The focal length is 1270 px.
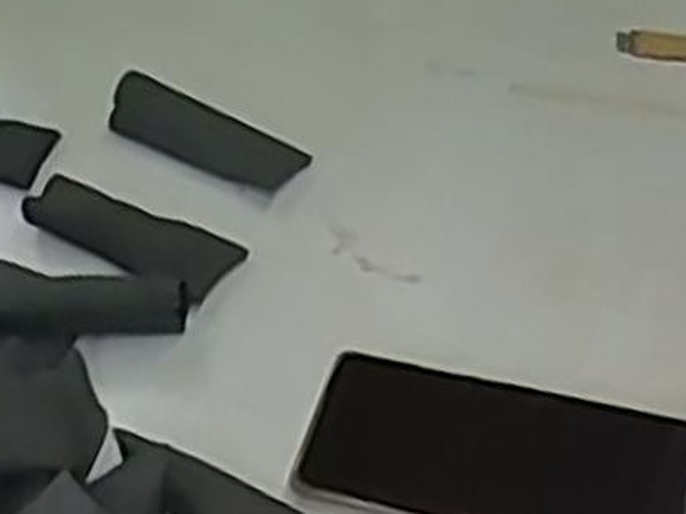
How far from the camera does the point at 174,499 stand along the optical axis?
0.509 m

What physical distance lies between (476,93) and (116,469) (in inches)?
12.63

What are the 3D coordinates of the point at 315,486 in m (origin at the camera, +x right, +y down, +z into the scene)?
(-0.011, 0.094, 0.524)

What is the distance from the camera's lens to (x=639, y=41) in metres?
0.737

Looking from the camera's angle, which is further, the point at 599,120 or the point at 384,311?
the point at 599,120

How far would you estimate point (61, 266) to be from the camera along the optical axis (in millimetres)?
626

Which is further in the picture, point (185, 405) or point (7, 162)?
point (7, 162)

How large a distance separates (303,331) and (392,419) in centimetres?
6.5

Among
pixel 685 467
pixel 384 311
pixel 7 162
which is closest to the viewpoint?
pixel 685 467

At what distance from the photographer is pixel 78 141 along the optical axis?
685mm

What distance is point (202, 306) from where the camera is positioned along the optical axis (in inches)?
24.03

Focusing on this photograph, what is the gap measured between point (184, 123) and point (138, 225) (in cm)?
7.6

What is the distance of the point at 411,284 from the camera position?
0.605 meters

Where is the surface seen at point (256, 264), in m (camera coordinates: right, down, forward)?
(-0.042, 0.004, 0.620)

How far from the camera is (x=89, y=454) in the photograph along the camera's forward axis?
0.507 metres

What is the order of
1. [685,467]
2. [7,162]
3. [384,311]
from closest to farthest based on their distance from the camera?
[685,467]
[384,311]
[7,162]

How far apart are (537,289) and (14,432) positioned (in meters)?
0.257

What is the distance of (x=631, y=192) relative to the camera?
67.2 centimetres

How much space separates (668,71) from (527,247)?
166 millimetres

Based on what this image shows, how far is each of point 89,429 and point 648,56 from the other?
1.313 feet

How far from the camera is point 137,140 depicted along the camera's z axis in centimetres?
68.3

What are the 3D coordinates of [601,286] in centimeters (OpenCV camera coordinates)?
(12.8, 1.5, 62.3)

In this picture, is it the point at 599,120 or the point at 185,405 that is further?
the point at 599,120
